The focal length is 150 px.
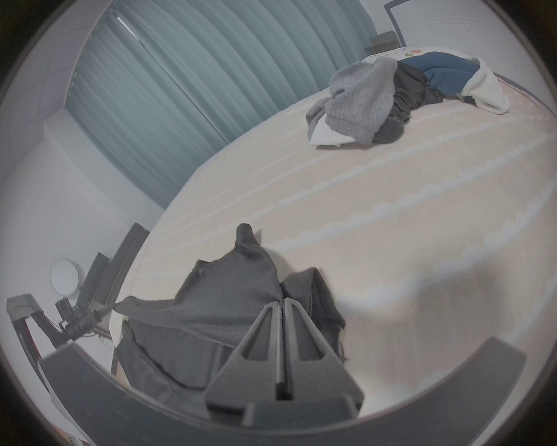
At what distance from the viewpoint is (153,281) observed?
355 millimetres

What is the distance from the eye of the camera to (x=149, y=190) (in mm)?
2005

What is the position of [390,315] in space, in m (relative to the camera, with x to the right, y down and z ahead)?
(0.082, 0.067, 0.084)

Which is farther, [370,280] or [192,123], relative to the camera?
[192,123]

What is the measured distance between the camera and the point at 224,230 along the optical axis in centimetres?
28.0

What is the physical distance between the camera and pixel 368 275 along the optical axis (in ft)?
0.367

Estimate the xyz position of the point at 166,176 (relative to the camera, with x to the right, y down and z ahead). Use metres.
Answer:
(-1.581, -0.657, 1.800)

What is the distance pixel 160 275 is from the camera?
0.344 metres

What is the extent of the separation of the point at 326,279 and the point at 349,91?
0.247 meters

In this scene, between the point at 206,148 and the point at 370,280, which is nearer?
the point at 370,280

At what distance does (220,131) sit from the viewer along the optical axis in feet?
4.487

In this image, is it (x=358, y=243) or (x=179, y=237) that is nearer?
(x=358, y=243)

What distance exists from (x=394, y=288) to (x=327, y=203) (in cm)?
12.1

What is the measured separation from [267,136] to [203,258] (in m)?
0.558

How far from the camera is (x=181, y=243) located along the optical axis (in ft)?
1.255

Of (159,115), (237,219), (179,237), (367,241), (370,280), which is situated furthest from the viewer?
(159,115)

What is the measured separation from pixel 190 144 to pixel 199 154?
16.2cm

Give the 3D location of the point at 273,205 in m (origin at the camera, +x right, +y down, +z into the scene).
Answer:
(-0.008, -0.028, 0.243)

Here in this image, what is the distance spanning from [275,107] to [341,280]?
152.8cm

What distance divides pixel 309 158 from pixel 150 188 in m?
2.743

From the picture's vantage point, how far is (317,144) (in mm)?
260

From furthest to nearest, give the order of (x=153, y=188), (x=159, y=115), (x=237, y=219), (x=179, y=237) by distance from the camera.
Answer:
(x=153, y=188) → (x=159, y=115) → (x=179, y=237) → (x=237, y=219)

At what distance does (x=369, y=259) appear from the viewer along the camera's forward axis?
0.119m
